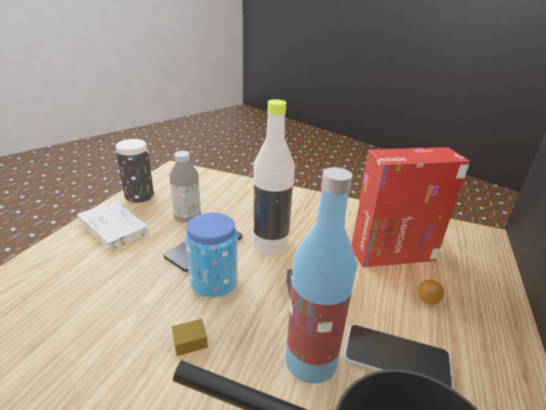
[request] how far away is the phone @ (396,354) from the camera in this shot
[reply] 53.7 cm
[request] how far away is the ball @ (430,292) from the camera in this shot
[reply] 61.6 cm
[request] how far away is the point at (332,340) from the camera in this shot
[reply] 46.0 cm
